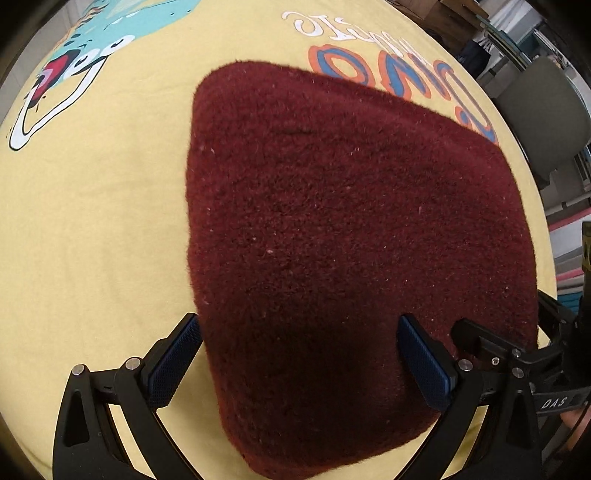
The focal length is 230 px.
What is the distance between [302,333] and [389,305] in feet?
0.157

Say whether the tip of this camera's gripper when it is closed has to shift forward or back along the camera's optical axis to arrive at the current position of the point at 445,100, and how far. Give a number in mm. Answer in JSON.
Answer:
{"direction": "forward", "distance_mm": 86}

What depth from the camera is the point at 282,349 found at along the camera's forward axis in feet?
0.324

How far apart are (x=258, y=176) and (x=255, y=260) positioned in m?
0.043

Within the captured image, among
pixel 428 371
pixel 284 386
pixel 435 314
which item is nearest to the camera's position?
pixel 428 371

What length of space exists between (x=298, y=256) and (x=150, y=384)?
0.085 metres

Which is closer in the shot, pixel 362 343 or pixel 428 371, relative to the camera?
pixel 428 371

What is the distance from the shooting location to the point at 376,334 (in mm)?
107

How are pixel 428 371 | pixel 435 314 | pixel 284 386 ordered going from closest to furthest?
pixel 428 371, pixel 284 386, pixel 435 314

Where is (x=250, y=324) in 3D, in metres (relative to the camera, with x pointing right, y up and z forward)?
(-0.022, -0.034, 0.100)

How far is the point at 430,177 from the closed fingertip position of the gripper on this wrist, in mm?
124

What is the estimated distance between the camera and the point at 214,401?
0.102 meters

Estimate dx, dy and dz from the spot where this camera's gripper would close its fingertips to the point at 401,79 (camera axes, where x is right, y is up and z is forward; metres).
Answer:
(0.126, 0.243, 0.071)

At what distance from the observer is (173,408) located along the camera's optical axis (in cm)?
9.6

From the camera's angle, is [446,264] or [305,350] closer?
[305,350]

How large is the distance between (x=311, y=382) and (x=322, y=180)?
103mm

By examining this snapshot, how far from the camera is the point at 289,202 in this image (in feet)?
0.369

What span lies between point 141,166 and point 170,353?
0.129 m

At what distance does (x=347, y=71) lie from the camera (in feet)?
0.612

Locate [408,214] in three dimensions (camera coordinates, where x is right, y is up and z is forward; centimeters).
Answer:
(6.5, 2.1, 12.5)

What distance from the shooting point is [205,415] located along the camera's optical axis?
99mm

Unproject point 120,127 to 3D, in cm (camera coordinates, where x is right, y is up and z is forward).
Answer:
(-15.2, 10.4, 12.8)

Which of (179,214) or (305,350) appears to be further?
(179,214)

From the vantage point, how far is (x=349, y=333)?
0.344ft

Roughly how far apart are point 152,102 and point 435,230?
244 millimetres

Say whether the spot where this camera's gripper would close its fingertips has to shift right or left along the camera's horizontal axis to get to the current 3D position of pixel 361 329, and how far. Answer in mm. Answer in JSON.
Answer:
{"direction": "right", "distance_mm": 31}

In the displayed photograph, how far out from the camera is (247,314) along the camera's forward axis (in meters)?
0.100
